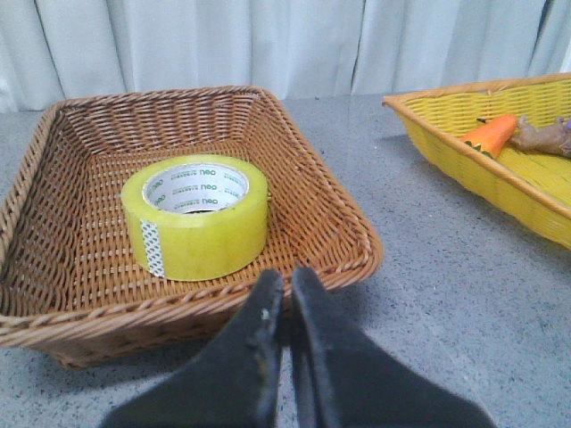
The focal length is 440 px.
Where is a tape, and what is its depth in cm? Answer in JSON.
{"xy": [196, 217], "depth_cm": 30.6}
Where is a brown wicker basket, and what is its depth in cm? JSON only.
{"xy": [53, 168], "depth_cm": 39.2}
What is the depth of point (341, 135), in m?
0.591
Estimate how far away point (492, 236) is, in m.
0.406
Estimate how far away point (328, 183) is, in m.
0.352
